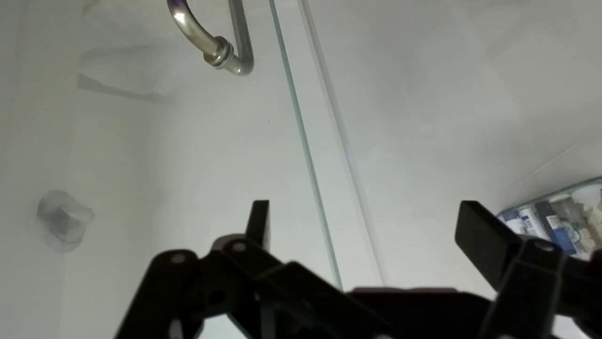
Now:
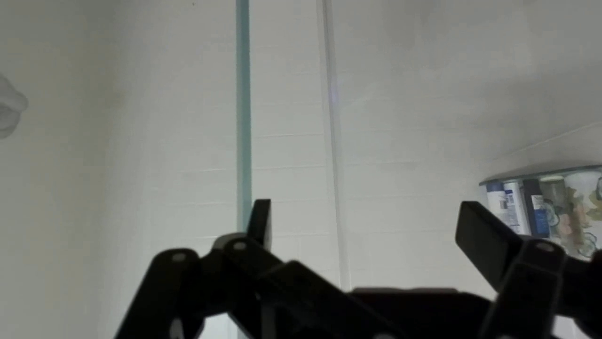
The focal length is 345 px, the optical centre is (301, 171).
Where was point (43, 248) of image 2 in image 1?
out of view
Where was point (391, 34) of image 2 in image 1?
[384, 102]
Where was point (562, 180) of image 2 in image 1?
[569, 197]
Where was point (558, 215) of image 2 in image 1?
[578, 231]
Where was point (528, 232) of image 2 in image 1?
hidden
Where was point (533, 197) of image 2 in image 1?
[548, 217]
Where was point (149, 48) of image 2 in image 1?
[182, 152]
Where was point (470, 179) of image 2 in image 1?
hidden
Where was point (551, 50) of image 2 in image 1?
[524, 90]
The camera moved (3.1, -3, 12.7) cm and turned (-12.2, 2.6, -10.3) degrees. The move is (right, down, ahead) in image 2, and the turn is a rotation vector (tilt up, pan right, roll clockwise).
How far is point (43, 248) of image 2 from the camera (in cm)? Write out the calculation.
Match in image 1: out of view, so can't triangulate
Estimated depth ≈ 100.3 cm
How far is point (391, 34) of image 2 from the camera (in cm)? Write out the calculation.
Match in image 1: (384, 102)
Lens distortion: small
Without the rotation = (384, 102) rotated by (12.2, -2.6, 10.3) degrees = (391, 39)
Parallax in y = 39 - 34 = 5 px, too small to triangulate
Estimated depth ≈ 120.3 cm
